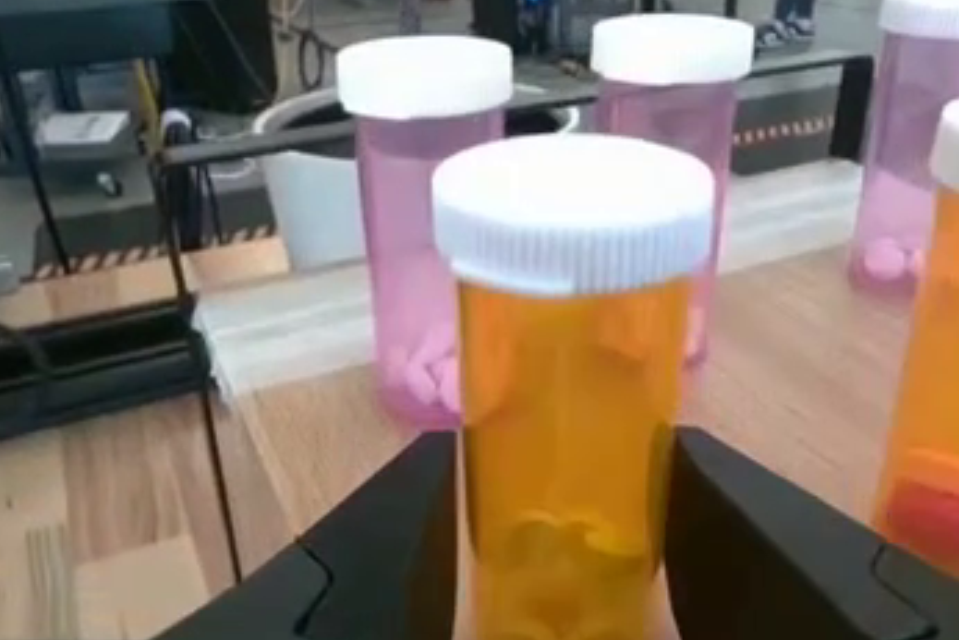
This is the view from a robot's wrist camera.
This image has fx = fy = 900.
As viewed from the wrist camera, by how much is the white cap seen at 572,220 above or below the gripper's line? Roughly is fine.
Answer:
up by 3 cm
